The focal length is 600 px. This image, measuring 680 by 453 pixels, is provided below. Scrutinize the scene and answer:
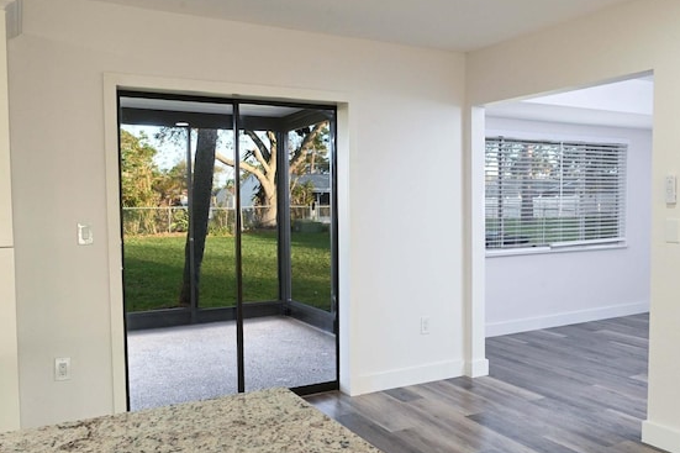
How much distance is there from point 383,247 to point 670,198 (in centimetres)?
194

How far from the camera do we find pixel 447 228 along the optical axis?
15.5ft

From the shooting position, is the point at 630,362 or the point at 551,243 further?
the point at 551,243

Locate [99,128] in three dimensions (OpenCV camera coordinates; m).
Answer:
(-1.39, -0.56, 3.52)

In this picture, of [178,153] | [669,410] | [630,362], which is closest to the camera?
[669,410]

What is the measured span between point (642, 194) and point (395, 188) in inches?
171

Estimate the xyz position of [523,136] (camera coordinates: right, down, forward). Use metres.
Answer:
(1.95, -0.96, 6.33)

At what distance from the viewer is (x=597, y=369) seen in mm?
4895

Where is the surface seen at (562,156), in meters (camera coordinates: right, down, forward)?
(2.49, -0.79, 6.67)

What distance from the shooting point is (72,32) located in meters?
3.45

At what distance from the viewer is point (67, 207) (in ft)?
11.3

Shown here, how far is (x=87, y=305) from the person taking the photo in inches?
138

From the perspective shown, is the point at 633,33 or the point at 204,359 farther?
the point at 204,359

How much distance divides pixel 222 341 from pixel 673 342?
2826 millimetres

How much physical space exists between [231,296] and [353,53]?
192 centimetres

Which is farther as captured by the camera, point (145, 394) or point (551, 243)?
point (551, 243)

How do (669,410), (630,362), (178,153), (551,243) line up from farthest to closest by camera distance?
(551,243) > (630,362) > (178,153) > (669,410)

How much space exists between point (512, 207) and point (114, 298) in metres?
4.26

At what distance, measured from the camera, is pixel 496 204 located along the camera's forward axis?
20.5ft

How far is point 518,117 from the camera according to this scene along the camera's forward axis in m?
6.16

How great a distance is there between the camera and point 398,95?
4.48 metres

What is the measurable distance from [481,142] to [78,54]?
2961mm

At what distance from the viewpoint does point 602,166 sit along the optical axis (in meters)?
7.00
